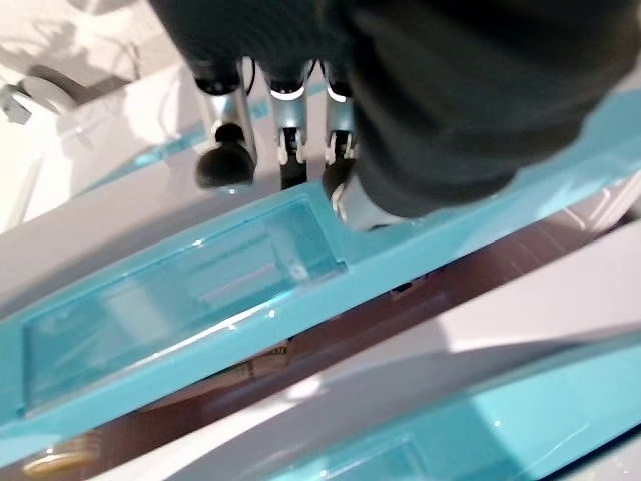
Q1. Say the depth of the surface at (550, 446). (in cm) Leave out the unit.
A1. 8.7

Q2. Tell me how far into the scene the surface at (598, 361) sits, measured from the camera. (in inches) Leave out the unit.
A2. 3.8

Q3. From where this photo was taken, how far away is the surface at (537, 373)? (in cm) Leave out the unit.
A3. 9.7

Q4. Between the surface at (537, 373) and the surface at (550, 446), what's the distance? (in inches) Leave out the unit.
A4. 0.8

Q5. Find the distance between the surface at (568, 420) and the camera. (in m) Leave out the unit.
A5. 0.089

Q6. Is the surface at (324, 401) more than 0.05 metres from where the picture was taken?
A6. Yes

